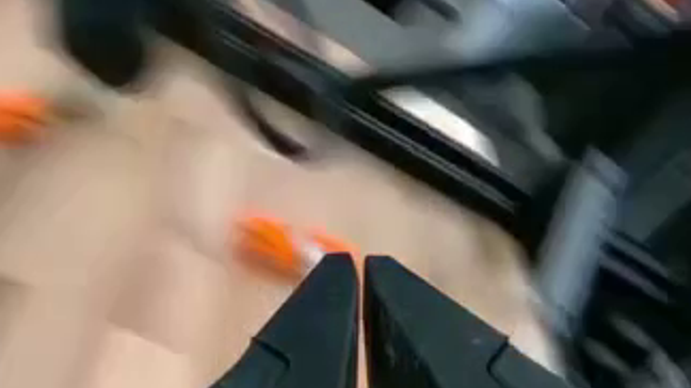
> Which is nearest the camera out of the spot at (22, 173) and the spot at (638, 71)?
The spot at (22, 173).
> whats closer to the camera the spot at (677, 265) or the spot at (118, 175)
The spot at (118, 175).
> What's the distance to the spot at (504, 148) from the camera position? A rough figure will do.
0.69 metres.
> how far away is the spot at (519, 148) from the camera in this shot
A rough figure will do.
0.67 metres.
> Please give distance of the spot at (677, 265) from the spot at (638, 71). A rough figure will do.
0.31 metres.
